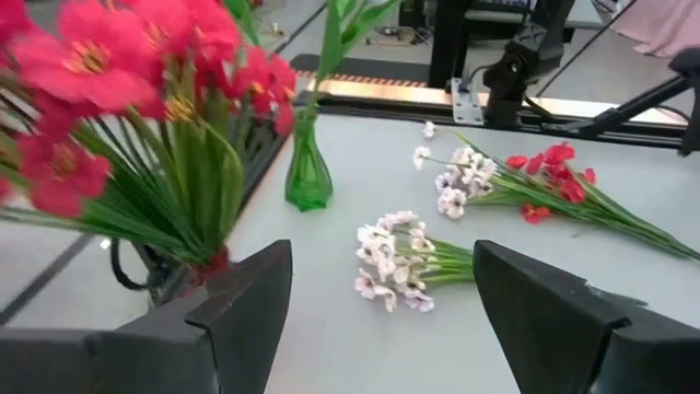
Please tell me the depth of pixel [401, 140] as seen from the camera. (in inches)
From the lens, pixel [401, 140] is about 23.3 inches away.
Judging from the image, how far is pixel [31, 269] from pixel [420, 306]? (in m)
The real-world distance between pixel [31, 269] and pixel [420, 306] is approximately 1.822 metres.
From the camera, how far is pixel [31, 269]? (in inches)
Pixel [31, 269] has a depth from the camera of 58.3 inches.
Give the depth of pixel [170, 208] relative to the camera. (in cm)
In camera coordinates, pixel [170, 208] has a depth of 19.1 centimetres.
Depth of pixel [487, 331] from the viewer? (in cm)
Looking through the camera, pixel [487, 331] is about 34.3 centimetres away.
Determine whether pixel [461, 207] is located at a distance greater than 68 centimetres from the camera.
No
